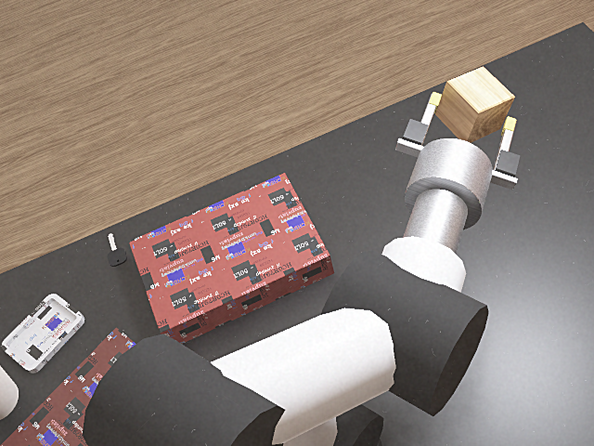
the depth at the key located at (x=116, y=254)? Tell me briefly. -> Approximately 1.1 metres.
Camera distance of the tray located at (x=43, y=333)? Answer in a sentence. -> It's about 1.0 metres away.
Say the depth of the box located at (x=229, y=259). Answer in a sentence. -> The depth is 1.0 metres.
